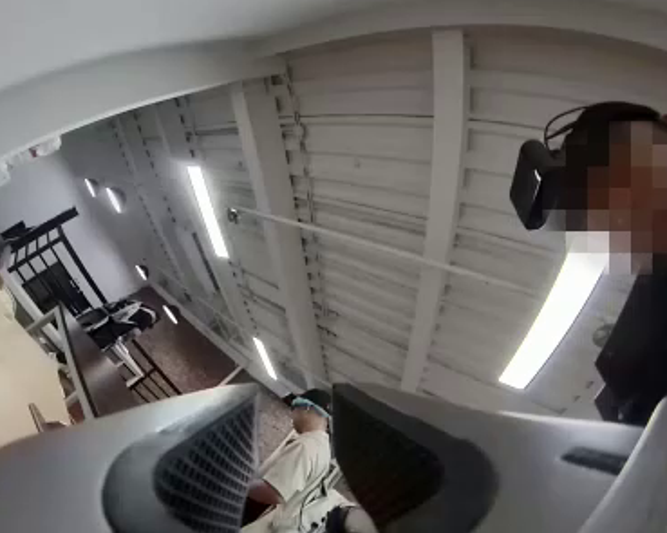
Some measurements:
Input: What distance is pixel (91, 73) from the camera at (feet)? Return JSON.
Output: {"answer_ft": 2.5}
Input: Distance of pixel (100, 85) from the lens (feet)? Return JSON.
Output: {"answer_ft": 2.7}
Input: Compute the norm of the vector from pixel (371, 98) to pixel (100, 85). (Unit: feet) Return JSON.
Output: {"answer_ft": 4.7}
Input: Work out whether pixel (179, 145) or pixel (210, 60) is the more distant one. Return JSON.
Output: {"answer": "pixel (179, 145)"}
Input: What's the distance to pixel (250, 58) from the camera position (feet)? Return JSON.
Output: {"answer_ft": 4.6}
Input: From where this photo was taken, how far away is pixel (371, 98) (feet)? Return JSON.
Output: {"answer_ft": 4.7}
